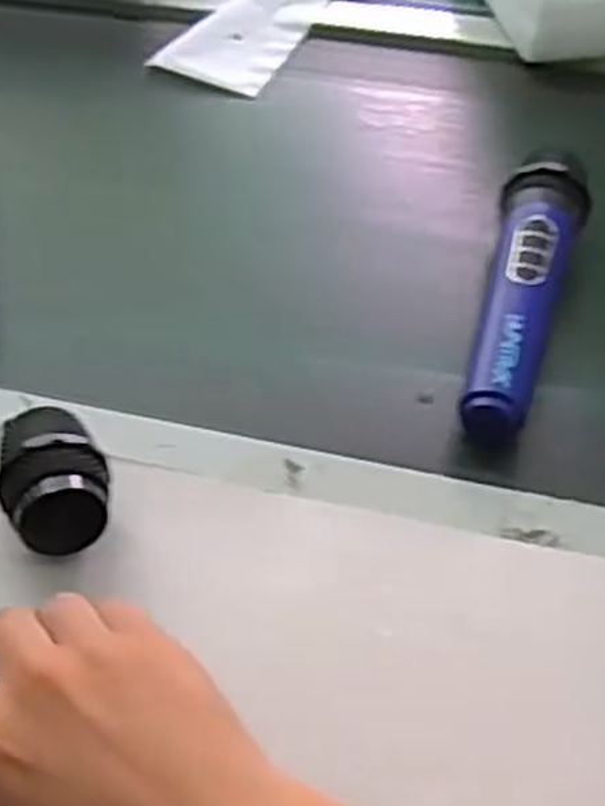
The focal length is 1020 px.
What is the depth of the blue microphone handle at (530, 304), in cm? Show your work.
Edges: (555, 154), (494, 454)
Actual span ≈ 15.9 cm
Span in pixels = √((555 - 494)² + (454 - 154)²) = 306 px
Distance from the camera = focal length · actual span / span in pixels = 1020 · 15.9 / 306 = 53.0 cm
